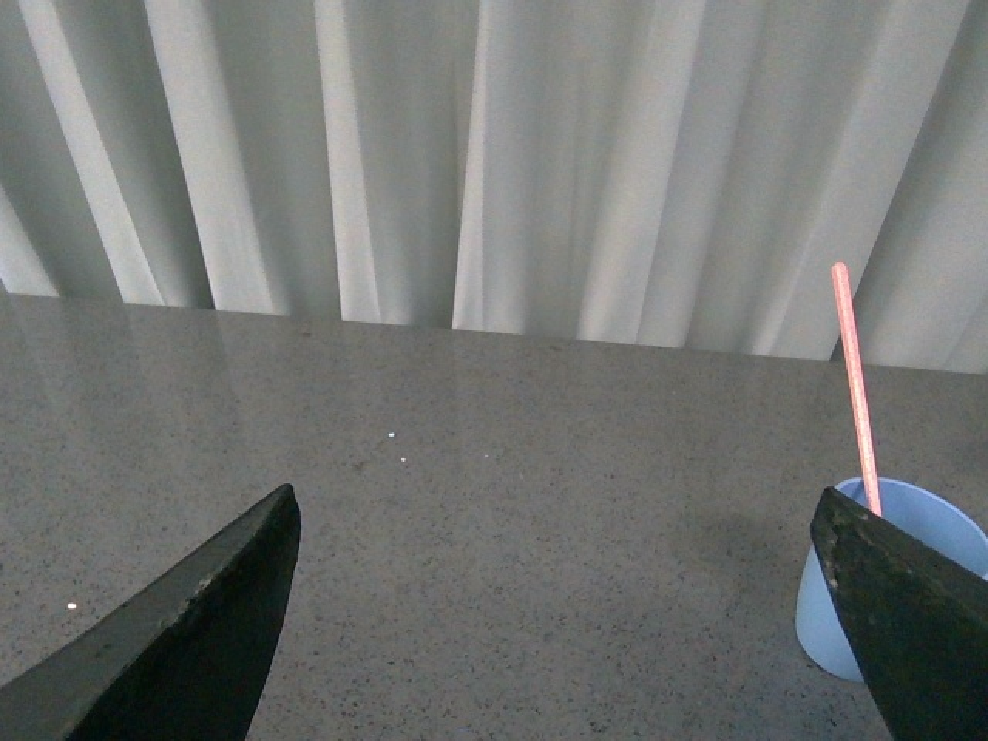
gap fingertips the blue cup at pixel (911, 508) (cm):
33.6
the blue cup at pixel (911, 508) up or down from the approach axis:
down
